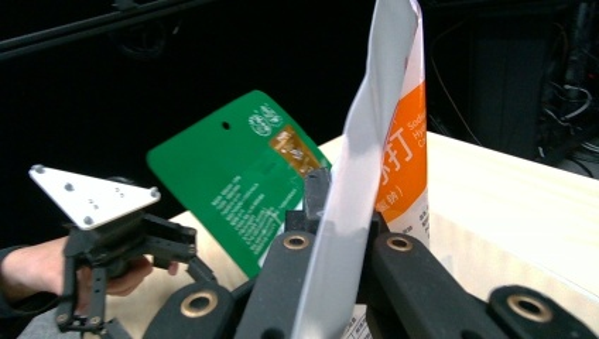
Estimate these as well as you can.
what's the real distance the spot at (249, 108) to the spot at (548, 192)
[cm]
Between the spot at (249, 108) and the spot at (548, 192), the distance is 37 centimetres.
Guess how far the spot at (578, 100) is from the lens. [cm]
Looking through the camera, the spot at (578, 100) is about 125 centimetres away.
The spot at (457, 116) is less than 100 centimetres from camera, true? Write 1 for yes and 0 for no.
0
